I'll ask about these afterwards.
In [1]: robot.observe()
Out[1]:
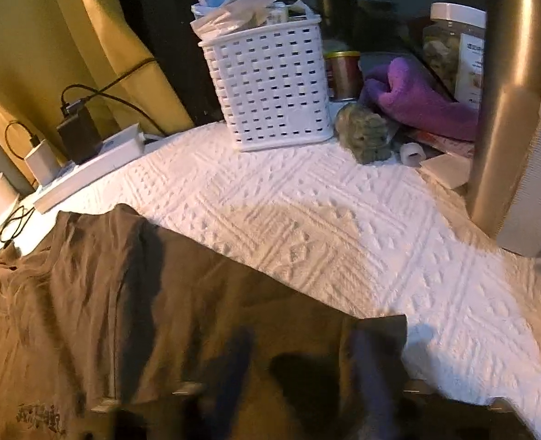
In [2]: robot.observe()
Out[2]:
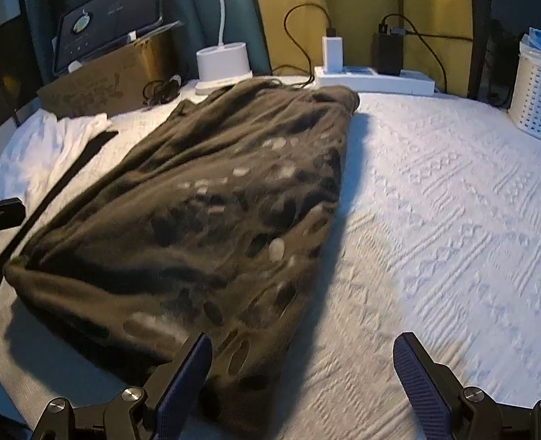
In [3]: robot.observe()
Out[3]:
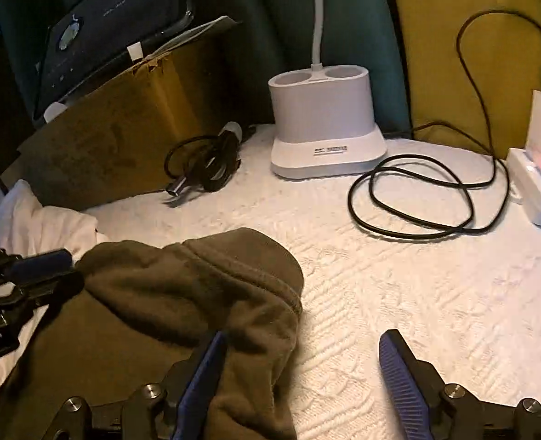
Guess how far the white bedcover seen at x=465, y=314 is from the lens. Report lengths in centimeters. Roughly 10.8 cm.
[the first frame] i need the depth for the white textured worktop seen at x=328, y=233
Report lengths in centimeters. Approximately 17.0 cm.
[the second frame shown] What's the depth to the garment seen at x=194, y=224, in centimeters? Approximately 18.1 cm.
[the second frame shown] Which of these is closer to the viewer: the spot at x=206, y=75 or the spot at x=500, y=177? The spot at x=500, y=177 is in front.
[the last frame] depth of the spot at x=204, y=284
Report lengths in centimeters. I'd estimate 12.3 cm.
